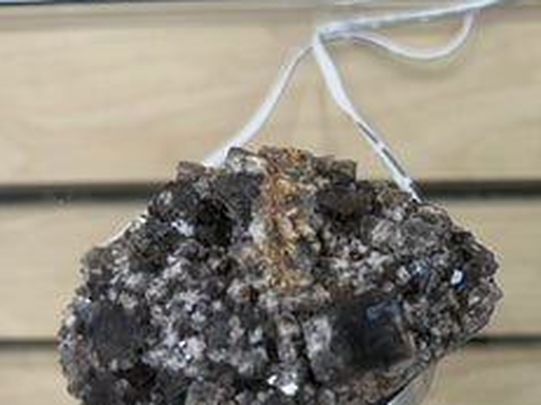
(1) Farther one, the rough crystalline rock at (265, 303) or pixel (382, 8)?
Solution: pixel (382, 8)
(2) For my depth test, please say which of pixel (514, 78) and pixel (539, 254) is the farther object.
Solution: pixel (514, 78)
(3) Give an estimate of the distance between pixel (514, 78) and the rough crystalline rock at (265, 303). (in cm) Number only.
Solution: 19.2
